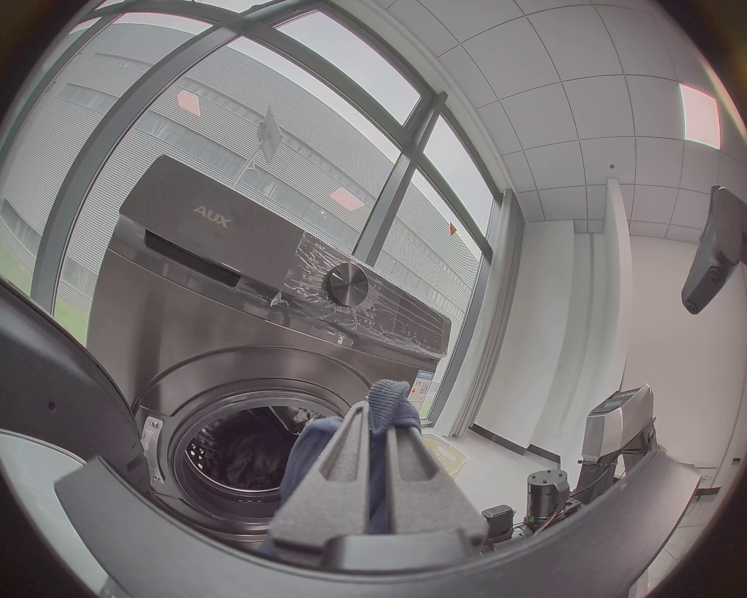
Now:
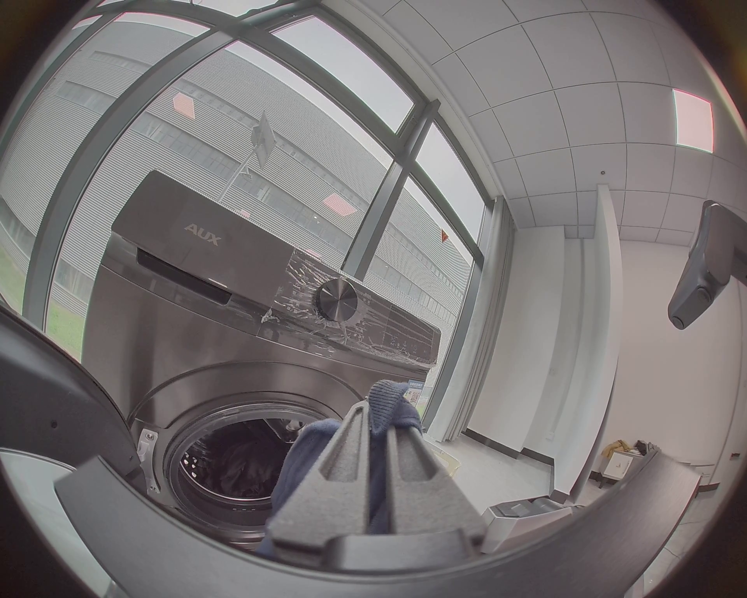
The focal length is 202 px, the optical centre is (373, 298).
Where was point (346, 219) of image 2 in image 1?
[353, 214]
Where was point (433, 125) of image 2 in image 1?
[440, 118]
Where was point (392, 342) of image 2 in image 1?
[402, 330]
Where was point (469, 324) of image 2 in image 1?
[477, 318]
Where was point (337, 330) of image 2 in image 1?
[347, 316]
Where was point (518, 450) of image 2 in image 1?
[525, 446]
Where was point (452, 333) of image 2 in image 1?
[460, 328]
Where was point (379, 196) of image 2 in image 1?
[386, 190]
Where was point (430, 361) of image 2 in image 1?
[441, 350]
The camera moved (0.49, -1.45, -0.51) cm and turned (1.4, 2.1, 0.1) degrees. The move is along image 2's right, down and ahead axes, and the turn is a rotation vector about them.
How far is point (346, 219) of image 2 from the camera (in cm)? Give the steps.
Same point in image 1: (353, 214)
Lens distortion: small
Without the rotation = (353, 214) rotated by (-1.4, -2.1, -0.1) degrees = (346, 219)
Disparity in x = 346 - 346 = 0 px, too small to triangulate
Depth ~ 116.8 cm
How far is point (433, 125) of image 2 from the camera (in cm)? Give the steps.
Same point in image 1: (440, 118)
Lens distortion: too large to triangulate
Depth ~ 151.6 cm
